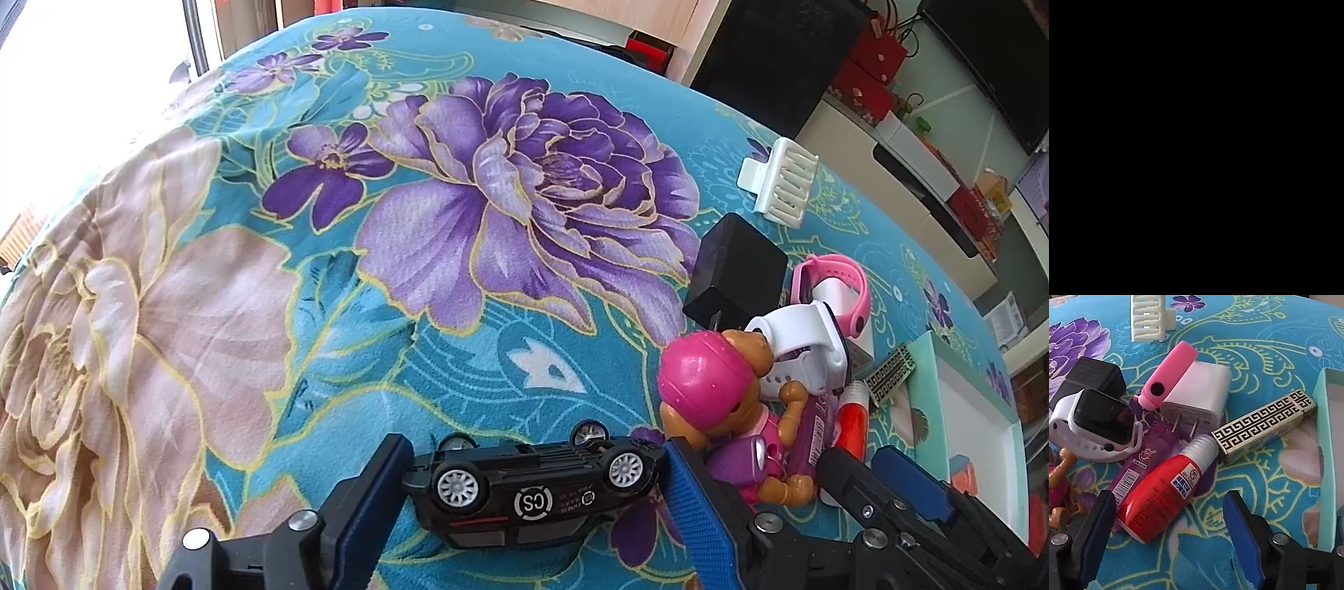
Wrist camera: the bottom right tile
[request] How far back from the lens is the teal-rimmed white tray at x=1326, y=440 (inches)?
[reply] 4.7 inches
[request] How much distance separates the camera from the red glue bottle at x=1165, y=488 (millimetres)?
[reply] 116 millimetres
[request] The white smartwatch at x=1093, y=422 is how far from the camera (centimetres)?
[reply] 11.5 centimetres
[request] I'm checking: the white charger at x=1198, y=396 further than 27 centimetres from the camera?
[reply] no
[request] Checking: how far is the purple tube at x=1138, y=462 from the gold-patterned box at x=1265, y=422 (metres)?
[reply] 0.085 metres
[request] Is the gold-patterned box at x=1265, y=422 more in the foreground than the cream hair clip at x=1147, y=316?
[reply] yes
